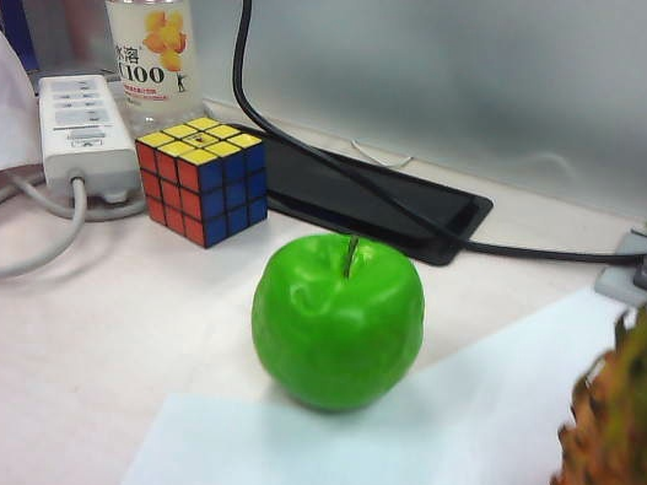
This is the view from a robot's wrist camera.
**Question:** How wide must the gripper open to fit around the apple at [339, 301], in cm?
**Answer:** 7.4 centimeters.

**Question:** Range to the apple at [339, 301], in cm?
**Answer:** 22.1 centimeters.

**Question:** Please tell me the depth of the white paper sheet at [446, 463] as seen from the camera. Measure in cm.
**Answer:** 24.2 centimeters.

